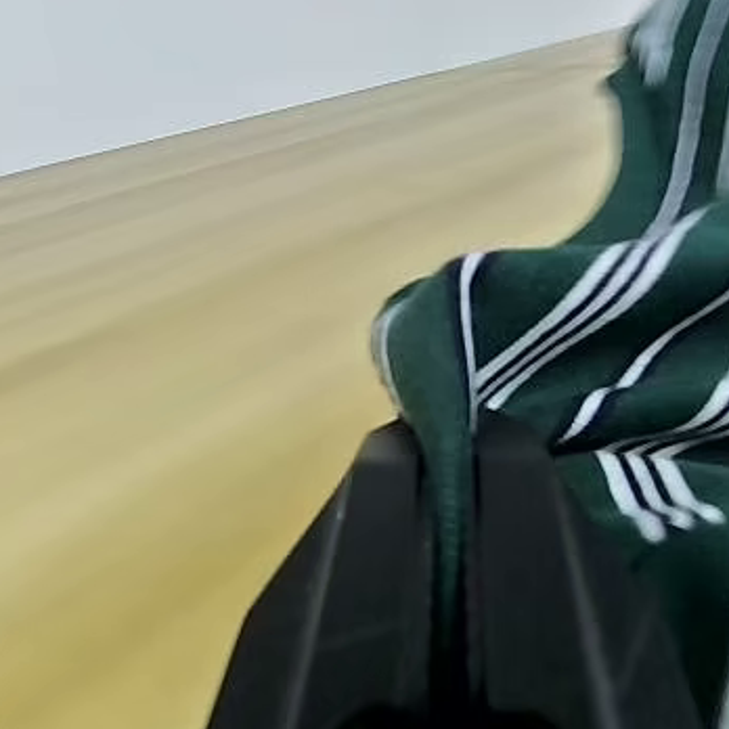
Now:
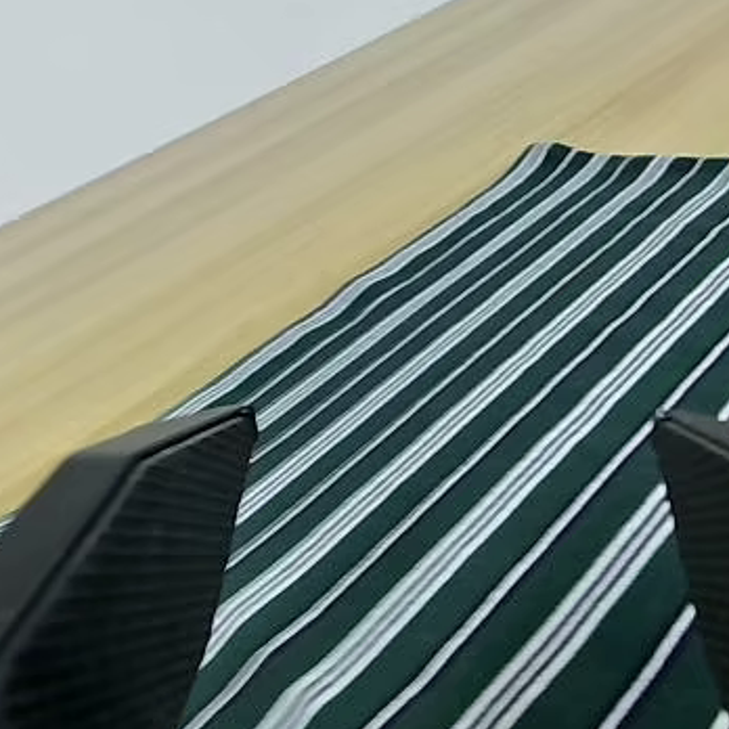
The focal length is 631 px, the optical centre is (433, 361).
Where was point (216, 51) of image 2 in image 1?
[155, 79]
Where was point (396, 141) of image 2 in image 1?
[311, 180]
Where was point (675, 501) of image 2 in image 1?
on the gripper
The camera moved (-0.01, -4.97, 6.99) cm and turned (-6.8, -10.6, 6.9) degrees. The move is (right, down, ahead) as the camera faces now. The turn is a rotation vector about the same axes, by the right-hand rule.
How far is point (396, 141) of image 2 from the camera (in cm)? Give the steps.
Same point in image 1: (311, 180)
Lens distortion: small
Without the rotation = (311, 180) rotated by (6.8, 10.6, -6.9) degrees = (401, 110)
Parallax in y = 110 - 141 = -31 px
Pixels from centre = 110 - 361 = -251 px
Depth = (focal length · move down - pixels from centre · move ahead) / parallax = (631 · (-4.97) - (-251) · 6.99) / (-31) = (-3136.07 - (-1754.49)) / (-31) = -1381.58 / (-31) = 44.6 cm
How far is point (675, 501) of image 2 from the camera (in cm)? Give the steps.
Same point in image 1: it moves with the camera, so can't triangulate
Depth ≈ 9.1 cm
